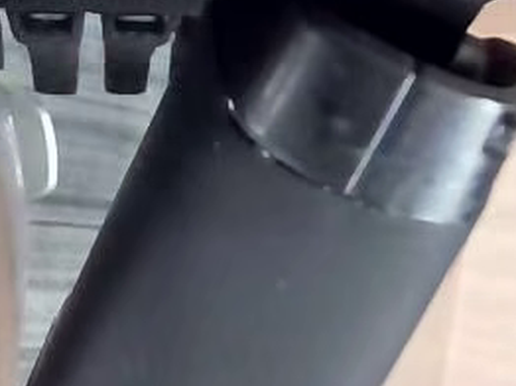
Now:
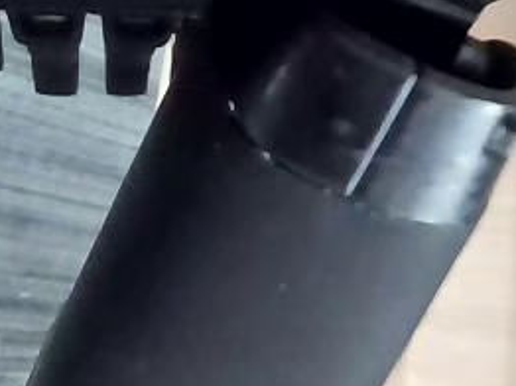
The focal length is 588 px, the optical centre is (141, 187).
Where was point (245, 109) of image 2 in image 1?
on the gripper
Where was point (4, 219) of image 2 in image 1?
[110, 134]
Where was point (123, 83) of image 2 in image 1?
on the gripper
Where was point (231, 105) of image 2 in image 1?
on the gripper
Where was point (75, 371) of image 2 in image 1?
on the gripper
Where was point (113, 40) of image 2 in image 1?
on the gripper
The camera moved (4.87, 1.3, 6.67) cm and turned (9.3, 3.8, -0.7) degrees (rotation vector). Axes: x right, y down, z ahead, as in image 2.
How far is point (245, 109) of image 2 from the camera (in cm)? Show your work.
Match in image 1: it moves with the camera, so can't triangulate
Estimated depth ≈ 4.9 cm
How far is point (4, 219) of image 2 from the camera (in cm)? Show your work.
Match in image 1: (110, 134)
Lens distortion: small
With the camera's turn undone = (110, 134) rotated by (-9.3, -3.8, 0.7) degrees = (71, 229)
Parallax in x = 71 − 4 = 67 px
Pixels from centre = 71 − 141 = -70 px
Depth = (focal length × move right − pixels from centre × move ahead) ÷ parallax = (588 × 4.87 − (-70) × 6.67) ÷ 67 = (2863.56 − (-466.9)) ÷ 67 = 3330.46 ÷ 67 = 49.7 cm
